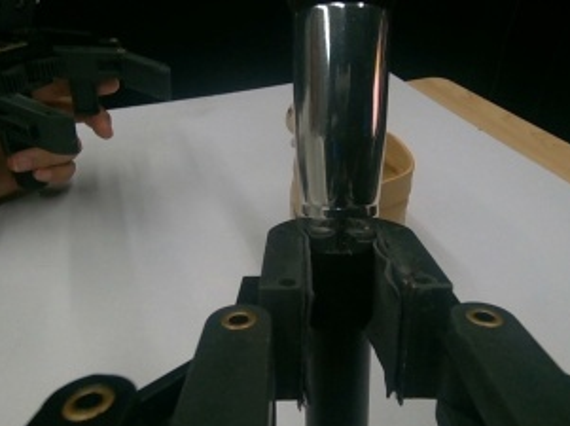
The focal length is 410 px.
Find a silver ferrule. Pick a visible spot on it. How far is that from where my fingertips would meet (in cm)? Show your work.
Where the fingertips would meet: pixel (334, 251), depth ≈ 11.2 cm
Silver ferrule: pixel (339, 29), depth ≈ 7.9 cm
Ahead = object depth − fingertip depth = 7.9 − 11.2 = -3.3 cm
Right of the fingertips ≈ -0.2 cm
Down from the fingertips ≈ -4.5 cm
Straight-line distance = √(ahead² + right² + down²) = √((-3.3)² + (-0.2)² + (-4.5)²) = 5.6 cm
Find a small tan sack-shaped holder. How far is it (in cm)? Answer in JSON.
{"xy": [398, 158], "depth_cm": 26.0}
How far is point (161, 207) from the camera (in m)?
0.332
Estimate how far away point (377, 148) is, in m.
0.081
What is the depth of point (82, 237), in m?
0.302
